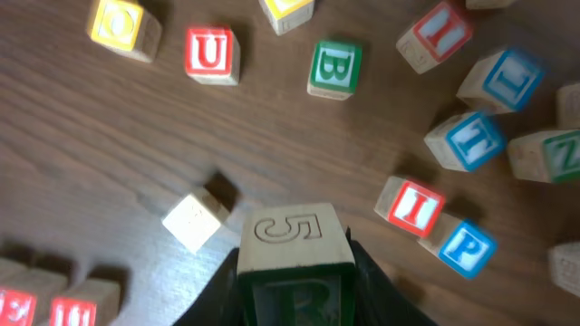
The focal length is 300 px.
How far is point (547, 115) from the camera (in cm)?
22.0
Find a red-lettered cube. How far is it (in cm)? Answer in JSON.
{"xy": [410, 205], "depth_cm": 19.3}
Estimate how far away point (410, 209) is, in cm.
19.3
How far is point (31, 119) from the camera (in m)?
0.224
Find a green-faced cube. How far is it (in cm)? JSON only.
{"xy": [335, 69], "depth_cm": 18.9}
